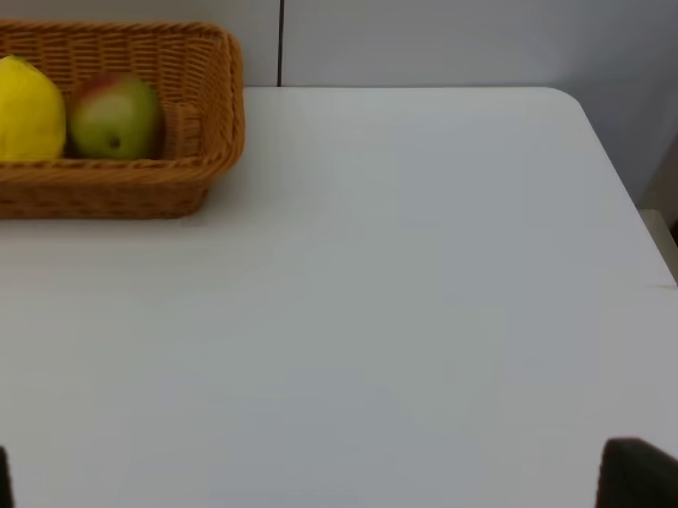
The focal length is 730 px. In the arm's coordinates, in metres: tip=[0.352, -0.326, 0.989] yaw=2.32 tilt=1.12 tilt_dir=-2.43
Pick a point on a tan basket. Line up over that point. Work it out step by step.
Tan basket: pixel (77, 191)
Going straight down, the gripper lands: below the picture
Gap right in the picture ≈ -0.133 m
Gap up in the picture ≈ 0.343 m
Picture right, in the arm's axes = (cos(yaw), sin(yaw)) = (cos(2.32), sin(2.32)) = (-0.681, 0.732)
Picture up, in the arm's axes = (-sin(yaw), cos(yaw)) = (-0.732, -0.681)
Move = gap right × picture right + gap up × picture up = -0.133 × (-0.681, 0.732) + 0.343 × (-0.732, -0.681) = (-0.161, -0.331) m
Goal = tip + move = (0.352, -0.326) + (-0.161, -0.331) = (0.191, -0.657) m
Distance to move = √((-0.161)² + (-0.331)²) = 0.368 m
Lined up already (within 0.02 m)? 0.368 ≥ 0.02, so no
